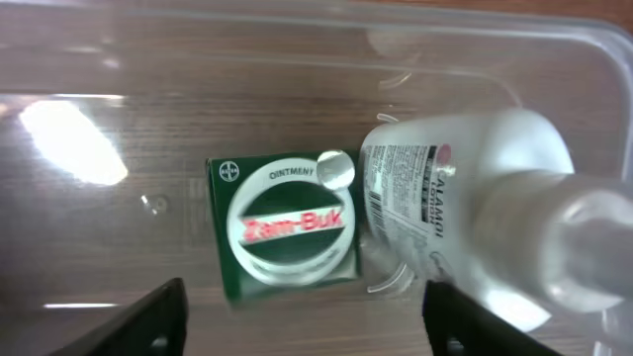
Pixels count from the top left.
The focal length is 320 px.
the green Zam-Buk pack at pixel (284, 219) width estimate: 7 centimeters
estimated depth of the container at pixel (196, 80): 16 centimeters
distance from the green Zam-Buk pack at pixel (284, 219) to the container at pixel (196, 80): 9 centimeters
